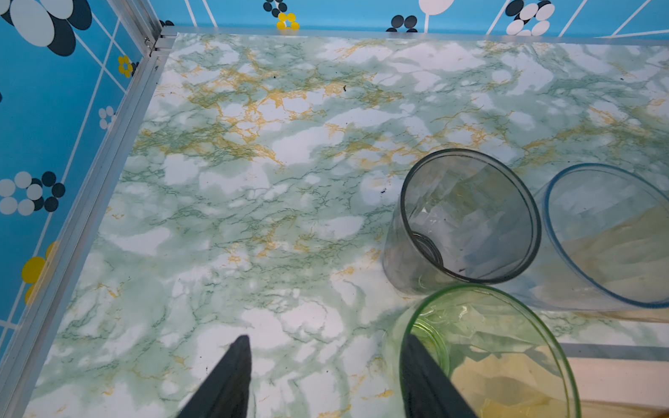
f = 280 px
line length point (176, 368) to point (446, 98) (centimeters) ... 44.0
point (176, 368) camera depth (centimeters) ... 27.4
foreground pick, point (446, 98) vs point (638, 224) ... point (638, 224)
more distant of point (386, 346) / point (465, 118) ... point (465, 118)
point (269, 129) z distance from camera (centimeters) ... 37.3
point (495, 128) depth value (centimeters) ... 38.3
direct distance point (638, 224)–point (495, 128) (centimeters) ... 21.0
